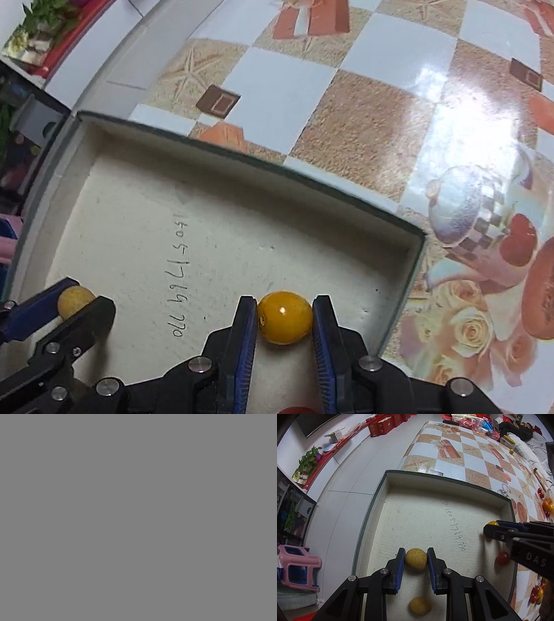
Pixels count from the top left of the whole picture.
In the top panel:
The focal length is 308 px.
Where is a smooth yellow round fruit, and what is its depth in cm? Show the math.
Position in the image: (285, 317)
Opposite edges: (285, 290), (285, 346)
Apparent span = 346 - 290 = 56 px
Actual span ≈ 2.2 cm
Depth = focal length × actual span / apparent span = 308 × 2.2 / 56 = 12.1 cm
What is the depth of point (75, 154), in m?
0.166
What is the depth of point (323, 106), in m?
0.161
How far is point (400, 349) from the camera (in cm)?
12.2
